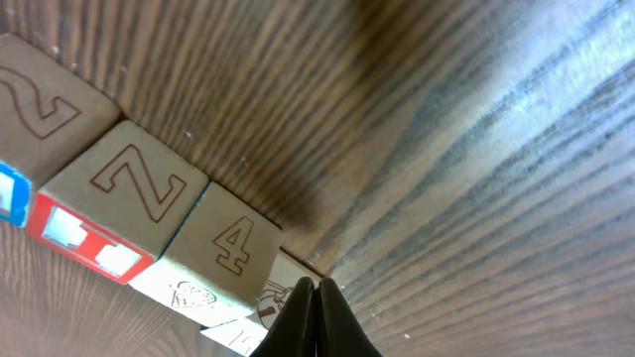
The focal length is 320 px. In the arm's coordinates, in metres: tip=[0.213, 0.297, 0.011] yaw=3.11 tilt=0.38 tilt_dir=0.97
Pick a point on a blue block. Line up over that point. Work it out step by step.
Blue block: pixel (16, 199)
Spot straight below the gripper: (327, 239)
Offset right in the picture ≈ -0.071 m
Offset up in the picture ≈ 0.034 m
Picture right, in the arm's axes = (cos(yaw), sin(yaw)) = (cos(3.11), sin(3.11)) = (-1.000, 0.032)
Picture up, in the arm's axes = (-sin(yaw), cos(yaw)) = (-0.032, -1.000)
Move = offset right × picture right + offset up × picture up = -0.071 × (-1.000, 0.032) + 0.034 × (-0.032, -1.000) = (0.070, -0.036) m
Target = tip + move = (0.213, 0.297) + (0.070, -0.036) = (0.283, 0.261) m
Length of the move = √(0.070² + (-0.036)²) = 0.079 m
Lined up to begin with (within 0.02 m)? 0.079 ≥ 0.02, so no
